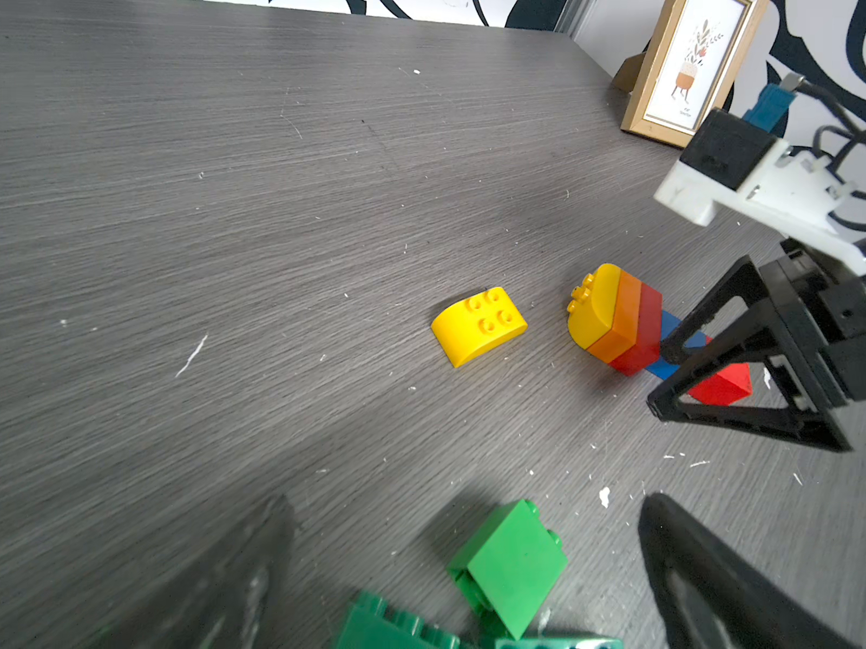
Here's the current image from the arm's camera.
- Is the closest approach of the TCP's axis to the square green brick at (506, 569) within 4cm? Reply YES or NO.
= NO.
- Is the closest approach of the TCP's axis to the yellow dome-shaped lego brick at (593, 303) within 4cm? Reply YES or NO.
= NO.
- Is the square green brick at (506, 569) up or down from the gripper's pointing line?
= down
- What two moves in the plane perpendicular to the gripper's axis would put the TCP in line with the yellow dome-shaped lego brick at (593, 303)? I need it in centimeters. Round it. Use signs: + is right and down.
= (9, 2)
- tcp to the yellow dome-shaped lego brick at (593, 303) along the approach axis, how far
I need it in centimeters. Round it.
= 17
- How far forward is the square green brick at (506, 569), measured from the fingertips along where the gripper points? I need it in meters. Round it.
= 0.03
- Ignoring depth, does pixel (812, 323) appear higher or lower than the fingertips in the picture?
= Higher.
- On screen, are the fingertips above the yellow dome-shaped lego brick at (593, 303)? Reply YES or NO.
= NO.
